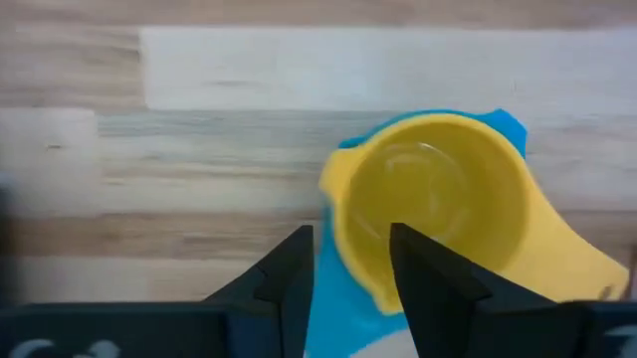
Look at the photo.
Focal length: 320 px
Question: side-to-side offset of the yellow plastic cup @ 436,177 from fingertips
A. right 51 mm
B. left 51 mm
Answer: A.

Question: Along the approach direction, how far must the gripper still advance to reach the yellow plastic cup @ 436,177?
A. 32 mm
B. 134 mm
C. 273 mm
D. 66 mm
Answer: D.

